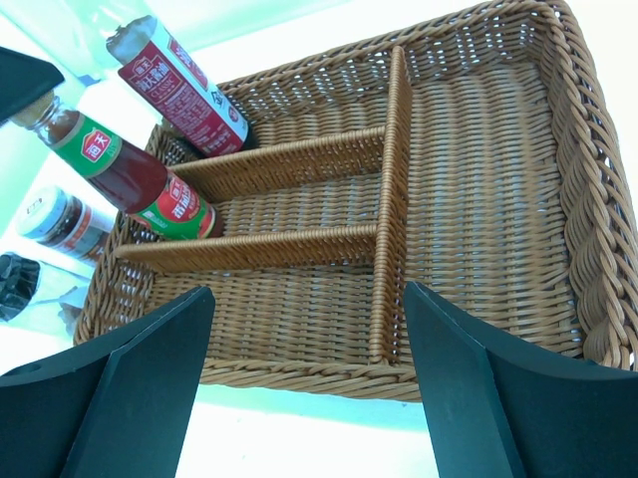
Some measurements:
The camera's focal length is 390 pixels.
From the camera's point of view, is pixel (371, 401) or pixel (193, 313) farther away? Depth comparison of pixel (193, 313) and pixel (371, 401): the farther is pixel (371, 401).
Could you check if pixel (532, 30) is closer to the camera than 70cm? Yep.
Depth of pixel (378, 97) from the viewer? The z-distance from the camera to pixel (378, 97) is 37.6cm.
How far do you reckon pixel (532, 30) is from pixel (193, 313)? Straight-line distance, pixel (532, 30) to pixel (193, 313): 32.1cm.
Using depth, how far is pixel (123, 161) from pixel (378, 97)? Straight-line distance, pixel (123, 161) to pixel (378, 97): 23.4cm.
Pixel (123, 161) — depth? The depth at pixel (123, 161) is 29.3cm.
